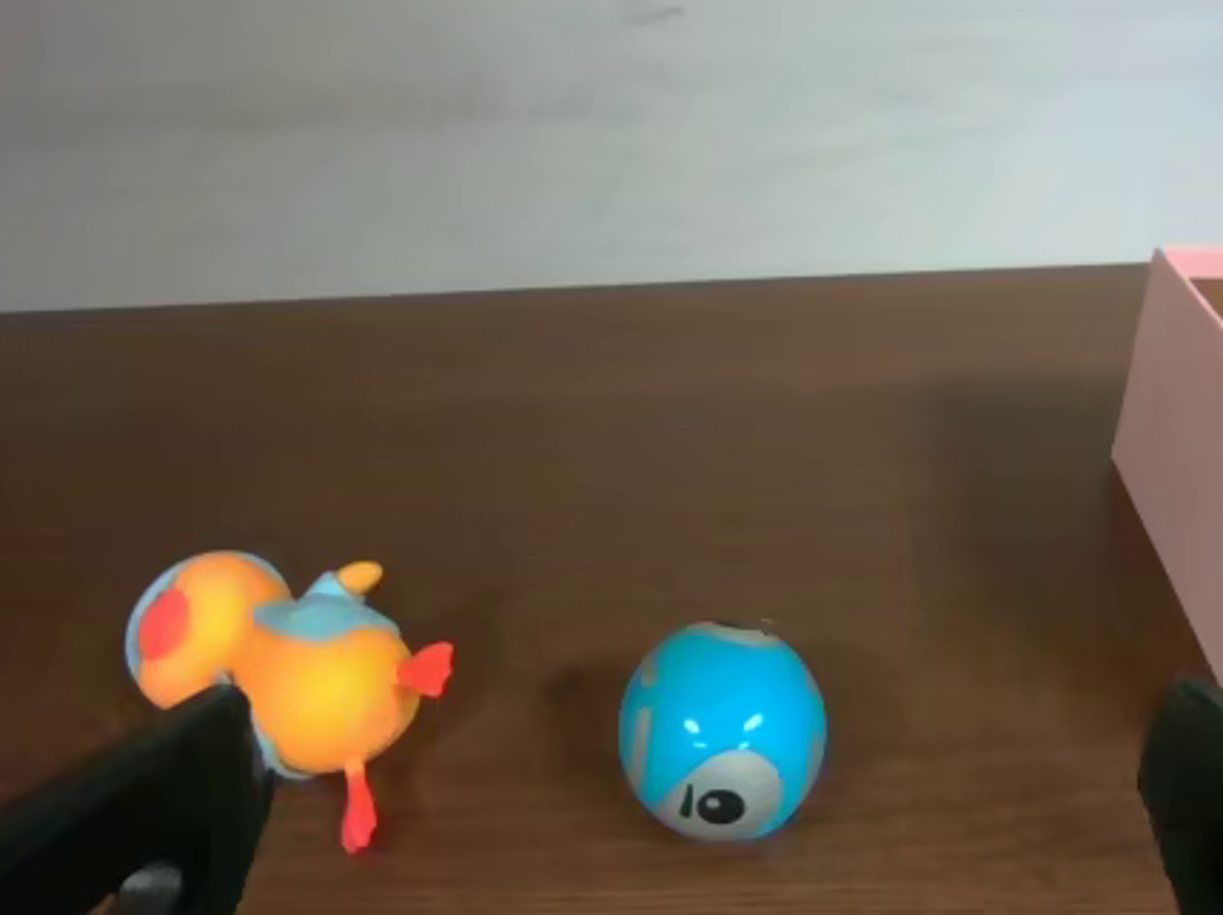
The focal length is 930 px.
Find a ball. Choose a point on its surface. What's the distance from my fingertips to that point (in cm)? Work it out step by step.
Where the fingertips would meet: pixel (704, 732), depth ≈ 9.5 cm
Ball: pixel (719, 702), depth ≈ 24.4 cm
Forward = object depth - fingertip depth = 24.4 - 9.5 = 14.9 cm
Right of the fingertips ≈ 0.3 cm
Down from the fingertips ≈ 4.5 cm
Distance = √(forward² + right² + down²) = √(14.9² + 0.3² + 4.5²) = 15.6 cm
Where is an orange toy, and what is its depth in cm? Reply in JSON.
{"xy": [315, 657], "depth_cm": 27.3}
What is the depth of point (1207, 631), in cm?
32.1
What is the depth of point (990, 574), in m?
0.363
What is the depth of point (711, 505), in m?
0.410
